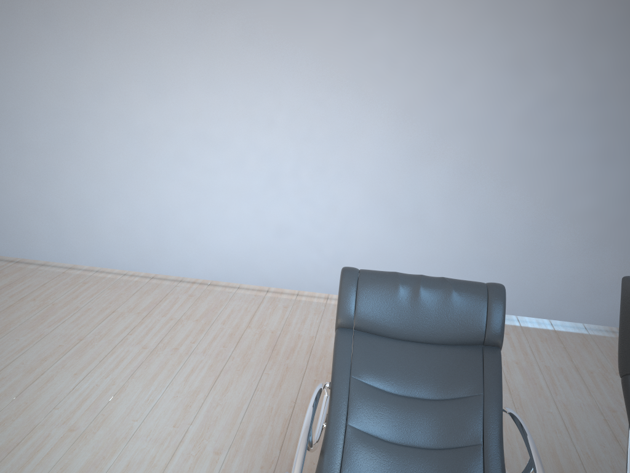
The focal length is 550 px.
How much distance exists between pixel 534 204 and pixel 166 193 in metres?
2.81

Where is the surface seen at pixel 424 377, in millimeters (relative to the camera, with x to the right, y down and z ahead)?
(454, 585, 2269)

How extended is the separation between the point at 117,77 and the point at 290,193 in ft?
5.15

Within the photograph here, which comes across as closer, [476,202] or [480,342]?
[480,342]

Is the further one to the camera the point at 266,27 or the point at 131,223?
the point at 131,223

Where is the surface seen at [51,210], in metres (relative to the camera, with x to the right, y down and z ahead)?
(-2.21, -0.21, 4.57)

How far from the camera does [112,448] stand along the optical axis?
266 centimetres

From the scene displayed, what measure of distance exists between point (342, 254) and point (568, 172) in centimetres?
174

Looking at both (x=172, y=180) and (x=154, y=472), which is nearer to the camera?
(x=154, y=472)

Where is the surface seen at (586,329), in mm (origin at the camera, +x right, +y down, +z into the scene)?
(2070, 712, 4167)

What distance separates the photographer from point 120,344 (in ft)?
11.7

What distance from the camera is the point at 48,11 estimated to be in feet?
13.3

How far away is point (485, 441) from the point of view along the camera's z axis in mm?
2053

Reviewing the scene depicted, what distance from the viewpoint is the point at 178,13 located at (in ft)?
12.9

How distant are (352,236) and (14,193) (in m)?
2.85

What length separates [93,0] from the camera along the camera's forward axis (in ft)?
13.1

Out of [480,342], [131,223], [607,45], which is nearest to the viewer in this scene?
[480,342]

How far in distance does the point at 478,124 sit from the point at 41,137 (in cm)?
339

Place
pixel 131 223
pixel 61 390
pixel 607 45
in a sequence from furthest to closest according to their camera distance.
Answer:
pixel 131 223
pixel 607 45
pixel 61 390

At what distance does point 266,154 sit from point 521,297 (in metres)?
2.24

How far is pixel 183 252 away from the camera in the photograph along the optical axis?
450 cm

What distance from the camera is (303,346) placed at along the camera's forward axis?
3.69m

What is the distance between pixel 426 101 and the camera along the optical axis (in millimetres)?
3855
